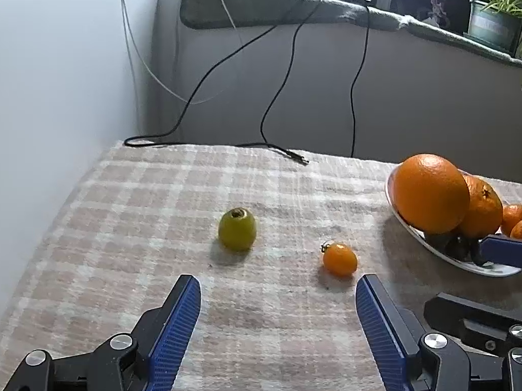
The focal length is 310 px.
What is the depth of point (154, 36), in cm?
50.5
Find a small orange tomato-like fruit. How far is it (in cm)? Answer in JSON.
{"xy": [340, 258], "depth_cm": 24.0}
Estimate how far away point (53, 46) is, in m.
0.217
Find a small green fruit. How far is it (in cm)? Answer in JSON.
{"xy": [237, 229], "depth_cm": 24.5}
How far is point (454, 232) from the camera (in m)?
0.266
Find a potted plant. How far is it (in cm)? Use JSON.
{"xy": [494, 14], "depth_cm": 53.4}
